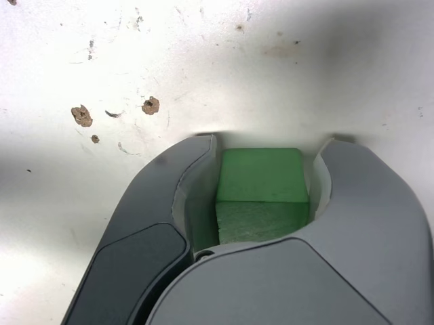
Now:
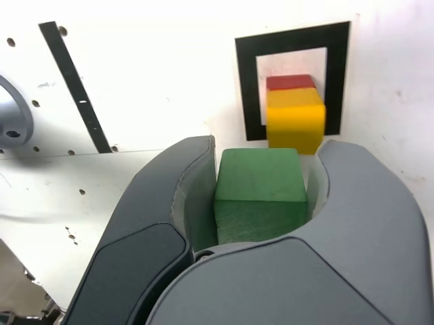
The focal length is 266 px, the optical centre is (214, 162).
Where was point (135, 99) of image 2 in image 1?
out of view
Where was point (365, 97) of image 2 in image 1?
out of view
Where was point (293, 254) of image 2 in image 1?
on the gripper
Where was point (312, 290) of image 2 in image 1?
on the gripper
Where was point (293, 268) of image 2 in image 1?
on the gripper
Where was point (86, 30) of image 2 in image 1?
out of view
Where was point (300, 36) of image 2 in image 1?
out of view
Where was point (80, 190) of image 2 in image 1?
out of view
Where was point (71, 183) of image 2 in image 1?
out of view
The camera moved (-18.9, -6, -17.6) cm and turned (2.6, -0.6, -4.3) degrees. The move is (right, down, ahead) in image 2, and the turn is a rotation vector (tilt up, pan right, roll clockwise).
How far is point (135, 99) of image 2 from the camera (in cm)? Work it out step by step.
Same point in image 1: out of view, so can't triangulate
Depth ≈ 28.7 cm
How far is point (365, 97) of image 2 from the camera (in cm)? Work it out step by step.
Same point in image 1: out of view, so can't triangulate
Depth ≈ 24.9 cm
